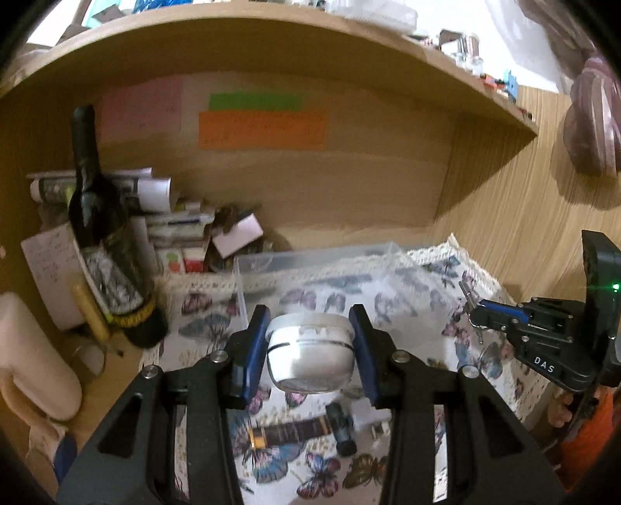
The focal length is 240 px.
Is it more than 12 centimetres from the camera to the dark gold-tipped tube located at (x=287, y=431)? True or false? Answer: True.
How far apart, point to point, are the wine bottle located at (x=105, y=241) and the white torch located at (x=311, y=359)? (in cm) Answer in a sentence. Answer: The distance from the wine bottle located at (x=105, y=241) to the white torch located at (x=311, y=359) is 21 centimetres.
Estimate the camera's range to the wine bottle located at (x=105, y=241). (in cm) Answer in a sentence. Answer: From the viewpoint of this photo, the wine bottle located at (x=105, y=241) is 16 centimetres away.
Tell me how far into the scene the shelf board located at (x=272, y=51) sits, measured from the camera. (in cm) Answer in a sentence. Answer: Along the camera's viewing axis, the shelf board located at (x=272, y=51) is 18 centimetres out.
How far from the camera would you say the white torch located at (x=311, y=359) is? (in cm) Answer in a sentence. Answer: The range from the camera to the white torch located at (x=311, y=359) is 9 centimetres.
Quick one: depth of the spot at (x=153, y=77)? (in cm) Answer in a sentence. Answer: From the lens, the spot at (x=153, y=77) is about 22 centimetres away.
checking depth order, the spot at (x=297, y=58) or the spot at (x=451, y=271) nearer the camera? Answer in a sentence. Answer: In the comparison between the spot at (x=297, y=58) and the spot at (x=451, y=271), the closer to the camera is the spot at (x=297, y=58).
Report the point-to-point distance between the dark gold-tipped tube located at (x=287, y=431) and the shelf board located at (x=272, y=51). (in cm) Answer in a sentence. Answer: From the dark gold-tipped tube located at (x=287, y=431) to the shelf board located at (x=272, y=51) it is 38 centimetres.
